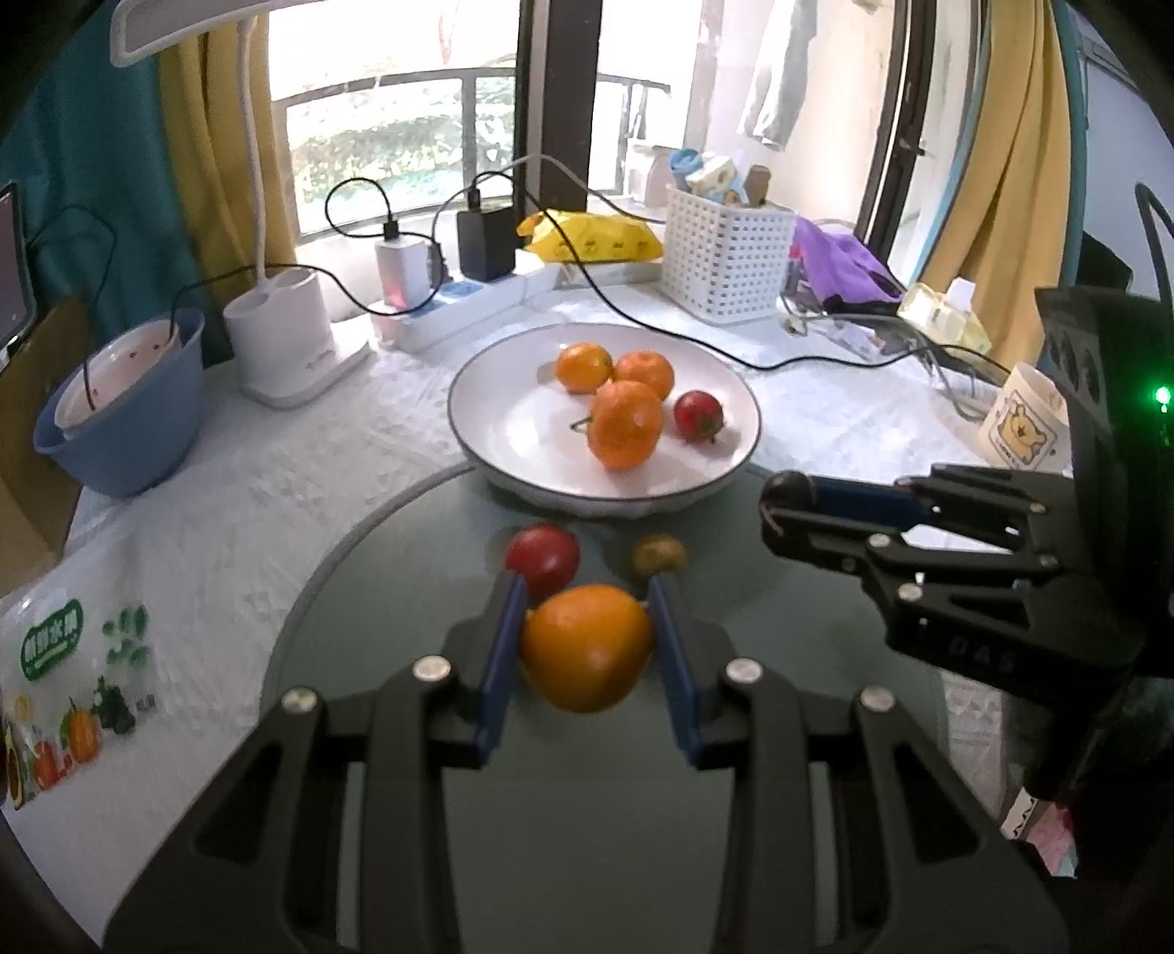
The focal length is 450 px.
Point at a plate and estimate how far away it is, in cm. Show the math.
Position in the image: (511, 415)
Endpoints: (449, 417), (760, 423)
Size in the image = √((760 − 449)² + (423 − 417)²) = 311 px
Actual size ≈ 17.1 cm
Distance from the camera = focal length × actual size / size in the image = 450 × 17.1 / 311 = 24.7 cm
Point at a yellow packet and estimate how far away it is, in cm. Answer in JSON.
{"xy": [596, 236], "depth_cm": 40.4}
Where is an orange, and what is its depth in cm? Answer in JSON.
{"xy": [588, 641], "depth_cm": 9.8}
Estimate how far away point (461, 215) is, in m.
0.342
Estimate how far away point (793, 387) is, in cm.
32.5
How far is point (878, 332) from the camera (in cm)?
39.1
